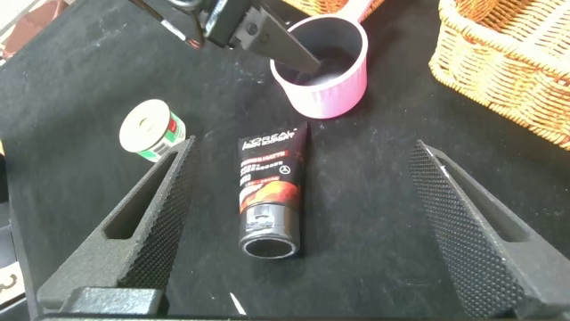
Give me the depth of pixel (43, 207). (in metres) Maybe 0.376 metres.
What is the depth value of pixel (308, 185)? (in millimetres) That's 268 millimetres.
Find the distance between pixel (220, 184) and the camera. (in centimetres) I'd say 30.0 centimetres.
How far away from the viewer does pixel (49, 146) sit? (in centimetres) 42.4 centimetres from the camera.
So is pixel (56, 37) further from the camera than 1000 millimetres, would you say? no
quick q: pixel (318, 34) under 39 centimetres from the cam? yes
